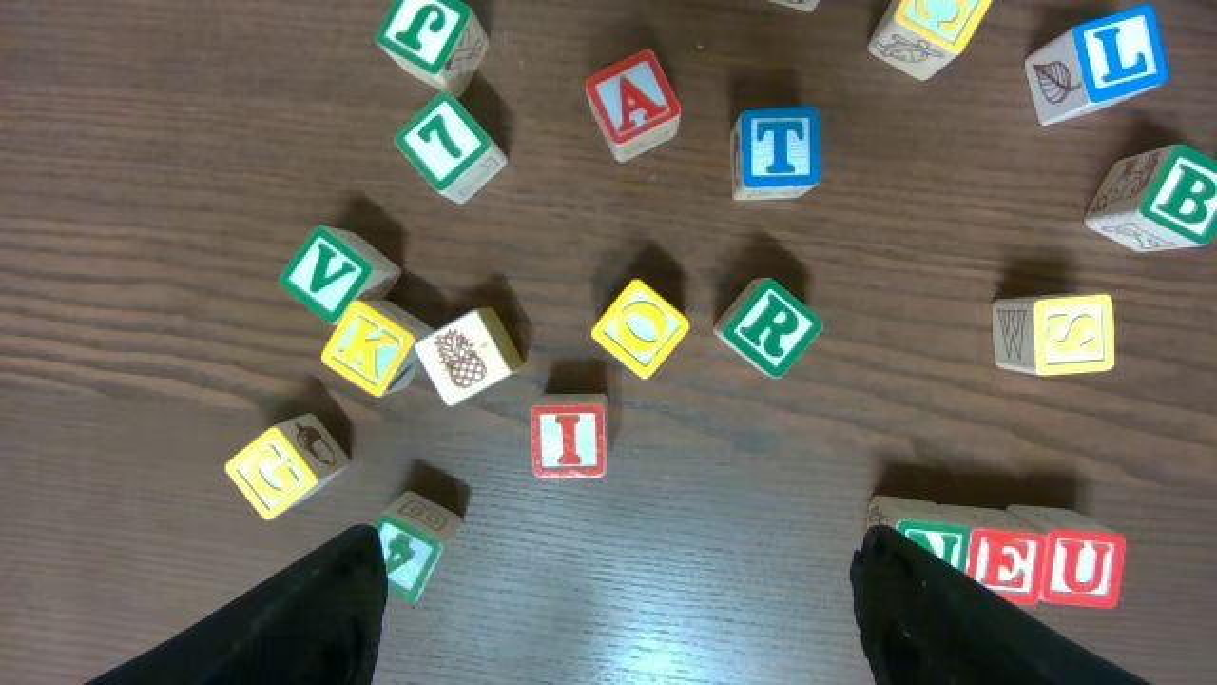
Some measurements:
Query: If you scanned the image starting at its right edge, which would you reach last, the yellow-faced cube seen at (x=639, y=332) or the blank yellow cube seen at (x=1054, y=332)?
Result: The yellow-faced cube
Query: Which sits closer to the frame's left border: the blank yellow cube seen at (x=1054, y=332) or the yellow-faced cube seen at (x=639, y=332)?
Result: The yellow-faced cube
